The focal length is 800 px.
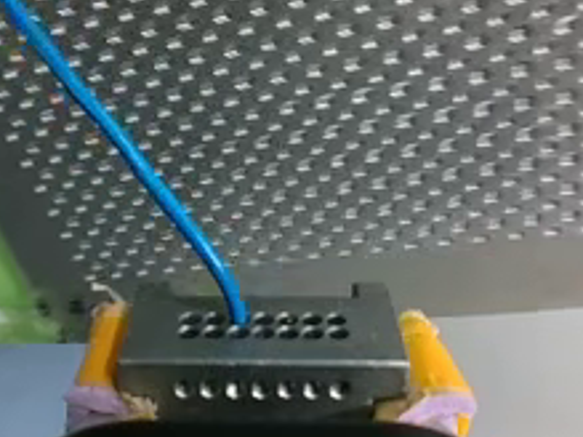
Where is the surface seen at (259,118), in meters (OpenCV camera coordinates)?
(-0.018, -0.056, 0.446)

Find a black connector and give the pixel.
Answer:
[259, 337]

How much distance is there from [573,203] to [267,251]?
18.4 centimetres

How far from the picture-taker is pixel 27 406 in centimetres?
74.8

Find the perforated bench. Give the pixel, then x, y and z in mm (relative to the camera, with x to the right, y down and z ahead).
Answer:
(509, 75), at (110, -72, 410)

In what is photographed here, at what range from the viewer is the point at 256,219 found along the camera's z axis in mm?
496

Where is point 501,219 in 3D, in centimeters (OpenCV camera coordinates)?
(12.3, 0.1, 47.6)

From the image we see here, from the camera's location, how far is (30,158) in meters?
0.485

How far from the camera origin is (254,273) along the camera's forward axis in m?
0.527

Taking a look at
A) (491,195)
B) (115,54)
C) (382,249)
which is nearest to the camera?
(115,54)

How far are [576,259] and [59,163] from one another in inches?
12.44

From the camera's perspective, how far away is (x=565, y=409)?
0.591 m

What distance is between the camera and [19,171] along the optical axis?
49.3cm

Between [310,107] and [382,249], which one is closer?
[310,107]

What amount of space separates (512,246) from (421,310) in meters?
0.078

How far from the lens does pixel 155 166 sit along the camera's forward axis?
0.477m

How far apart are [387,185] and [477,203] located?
0.173 ft

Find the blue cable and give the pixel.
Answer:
(86,105)

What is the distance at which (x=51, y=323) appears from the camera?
58.5 cm

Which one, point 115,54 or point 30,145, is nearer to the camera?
point 115,54
